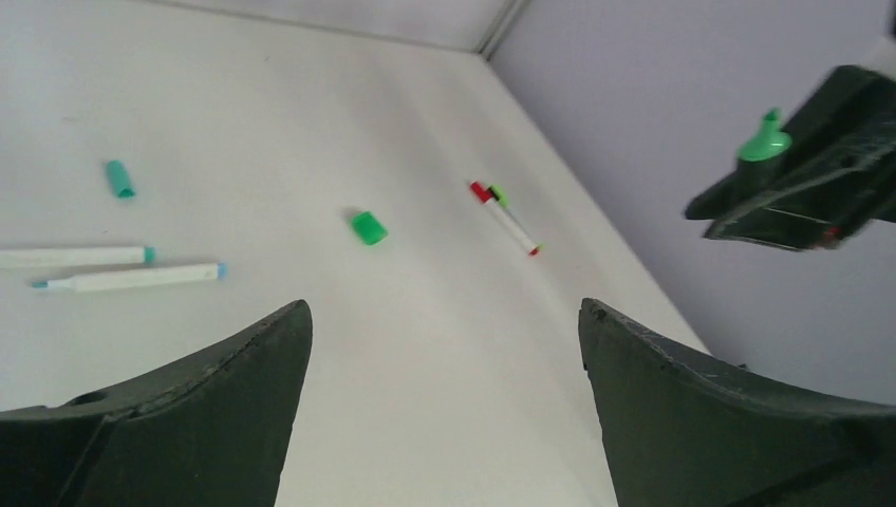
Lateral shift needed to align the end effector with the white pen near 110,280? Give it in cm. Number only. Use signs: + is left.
23.0
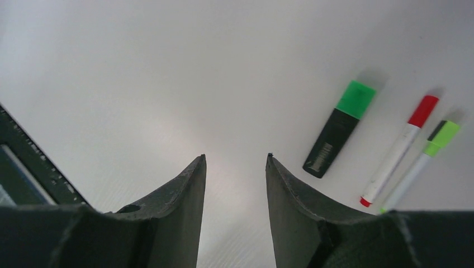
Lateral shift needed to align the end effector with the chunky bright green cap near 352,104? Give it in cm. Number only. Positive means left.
-11.5
